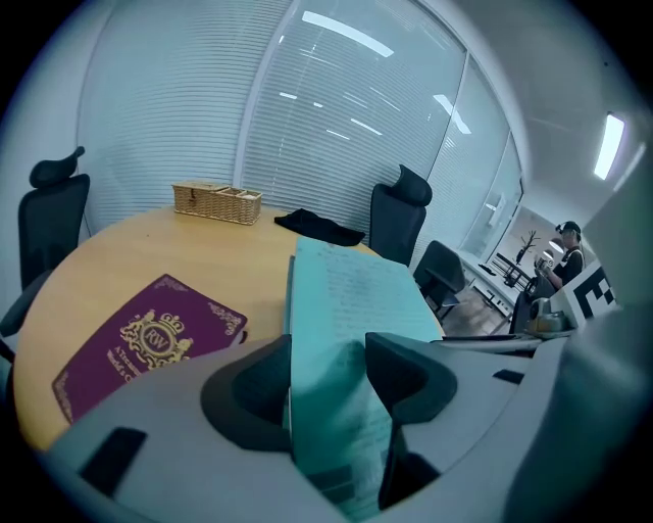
is the point at x=375, y=305 further away than 51mm from cam
Yes.
State how much farther from the camera the point at x=466, y=306 is than the point at x=309, y=188. (in millimeters)
1348mm.
Of the point at x=188, y=269 and the teal book at x=347, y=295, which sits deeper in the scene?
The point at x=188, y=269.
Tell me how far into the scene the point at x=422, y=350 sits, measured from the camera. (in millimeters)
56mm.
Tell me how far into the scene the point at x=319, y=312 sits, measured from the camera. (in millimeters)
104mm.
